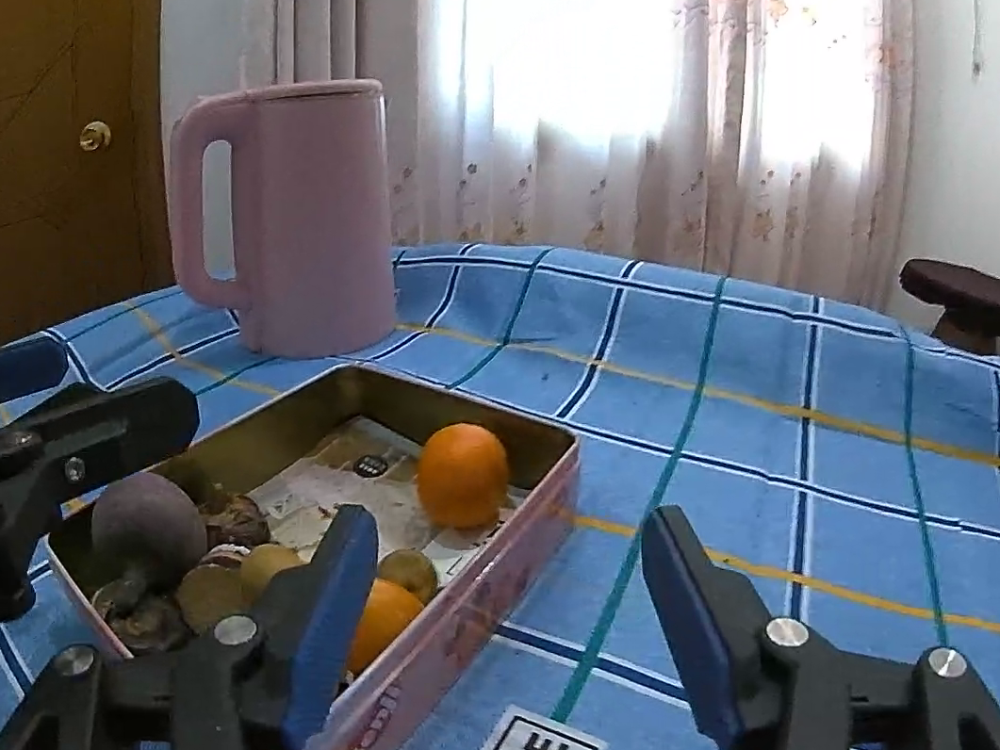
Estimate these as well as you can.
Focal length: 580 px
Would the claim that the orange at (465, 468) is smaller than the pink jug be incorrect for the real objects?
No
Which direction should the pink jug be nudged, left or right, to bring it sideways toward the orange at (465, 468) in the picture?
Right
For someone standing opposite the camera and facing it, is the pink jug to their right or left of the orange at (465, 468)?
Right
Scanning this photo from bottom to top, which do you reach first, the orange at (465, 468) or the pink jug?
The orange
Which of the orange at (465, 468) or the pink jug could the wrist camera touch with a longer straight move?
The pink jug
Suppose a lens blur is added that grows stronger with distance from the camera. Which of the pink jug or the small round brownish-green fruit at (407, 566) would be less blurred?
The small round brownish-green fruit
